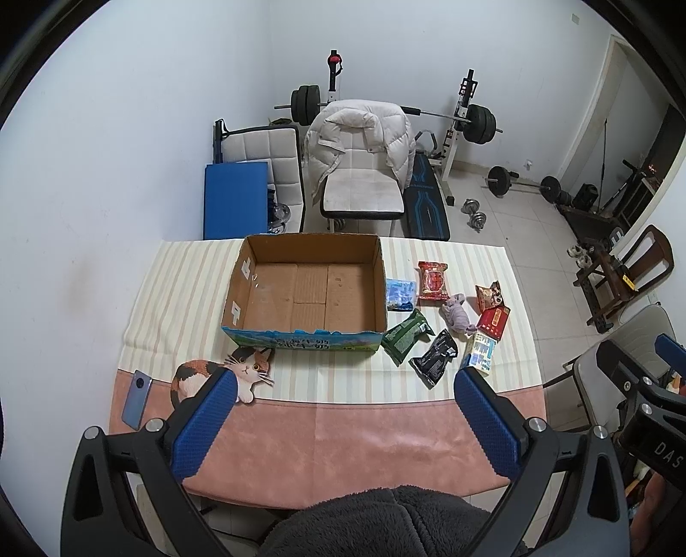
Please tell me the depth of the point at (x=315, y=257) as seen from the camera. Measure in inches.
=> 25.5 in.
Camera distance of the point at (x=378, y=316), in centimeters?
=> 55.3 cm.
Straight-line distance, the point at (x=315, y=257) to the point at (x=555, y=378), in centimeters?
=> 122.0 cm.
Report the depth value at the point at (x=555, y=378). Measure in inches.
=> 35.2 in.
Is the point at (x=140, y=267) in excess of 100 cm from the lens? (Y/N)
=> N.
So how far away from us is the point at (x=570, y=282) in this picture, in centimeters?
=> 144.8 cm.
